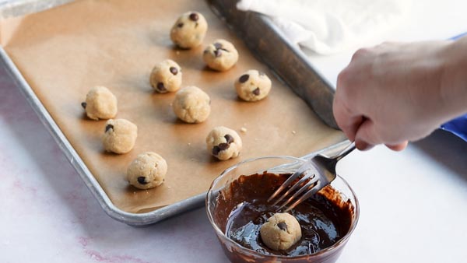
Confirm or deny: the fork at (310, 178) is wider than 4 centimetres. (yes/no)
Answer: no
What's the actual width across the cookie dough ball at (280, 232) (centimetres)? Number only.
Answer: 3.1
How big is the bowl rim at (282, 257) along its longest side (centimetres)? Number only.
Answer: 11.5
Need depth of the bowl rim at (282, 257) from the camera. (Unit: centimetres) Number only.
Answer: 74.4
